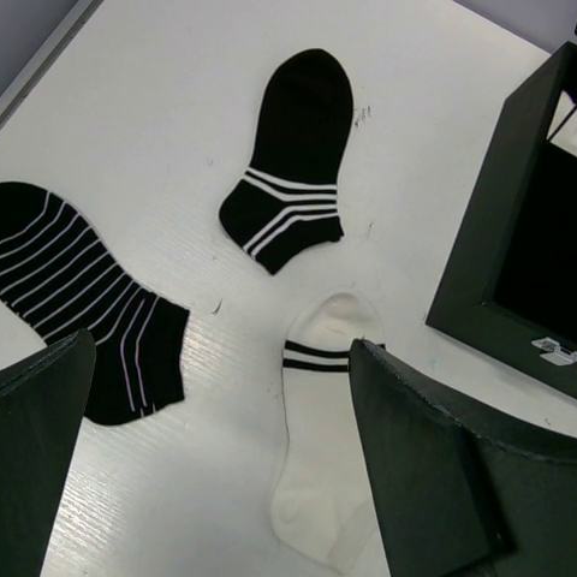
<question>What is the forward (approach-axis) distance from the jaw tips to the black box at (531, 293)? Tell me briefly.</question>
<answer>15.0 cm.</answer>
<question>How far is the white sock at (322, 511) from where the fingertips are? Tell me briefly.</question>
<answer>Around 23.6 cm, I'd say.</answer>
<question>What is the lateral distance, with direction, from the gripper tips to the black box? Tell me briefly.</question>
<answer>About 23.0 cm right.</answer>
